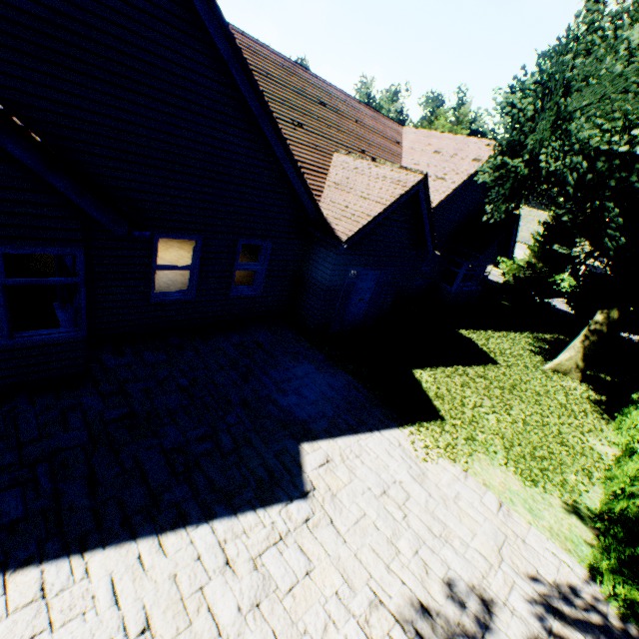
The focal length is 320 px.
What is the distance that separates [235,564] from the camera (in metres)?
4.06

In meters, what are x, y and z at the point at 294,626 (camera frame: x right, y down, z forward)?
(-0.29, 3.54, 3.68)

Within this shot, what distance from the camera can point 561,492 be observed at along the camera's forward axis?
271 inches

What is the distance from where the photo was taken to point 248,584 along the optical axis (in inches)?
154

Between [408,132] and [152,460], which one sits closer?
[152,460]

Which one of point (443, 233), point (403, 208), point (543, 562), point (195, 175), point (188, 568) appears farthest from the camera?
point (443, 233)

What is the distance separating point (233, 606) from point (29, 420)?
4161 mm

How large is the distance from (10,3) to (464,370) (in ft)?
41.2

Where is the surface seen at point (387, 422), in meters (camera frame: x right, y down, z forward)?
(1.58, 2.38, 7.36)

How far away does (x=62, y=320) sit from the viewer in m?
5.79

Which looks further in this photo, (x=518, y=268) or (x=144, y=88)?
(x=518, y=268)

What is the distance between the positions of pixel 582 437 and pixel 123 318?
41.2 feet

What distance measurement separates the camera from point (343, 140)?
1209 cm

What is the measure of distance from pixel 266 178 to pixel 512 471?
8822 mm

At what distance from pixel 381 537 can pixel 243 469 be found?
2411 mm

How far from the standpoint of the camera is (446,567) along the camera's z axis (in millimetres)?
4770

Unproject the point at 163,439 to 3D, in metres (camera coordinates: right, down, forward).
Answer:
(-2.62, 2.02, 5.36)

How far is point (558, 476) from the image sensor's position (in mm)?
7309

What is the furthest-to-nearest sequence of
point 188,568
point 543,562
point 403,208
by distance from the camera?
point 403,208 > point 543,562 > point 188,568

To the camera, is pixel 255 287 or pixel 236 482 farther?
pixel 255 287

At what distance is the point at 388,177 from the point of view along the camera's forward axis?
9414 mm

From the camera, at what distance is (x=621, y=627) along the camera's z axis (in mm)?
4695

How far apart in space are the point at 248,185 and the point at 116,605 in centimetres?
751
